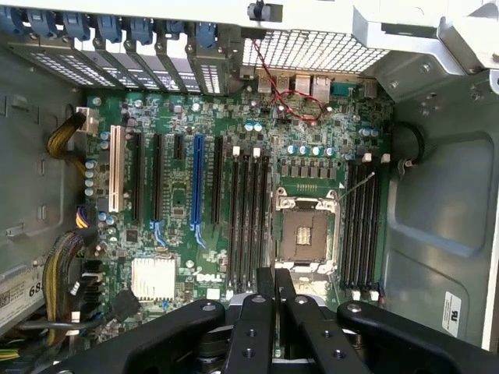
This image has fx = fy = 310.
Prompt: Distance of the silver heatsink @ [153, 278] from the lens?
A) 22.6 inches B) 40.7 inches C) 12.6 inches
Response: C

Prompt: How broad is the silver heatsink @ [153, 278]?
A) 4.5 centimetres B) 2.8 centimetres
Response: A

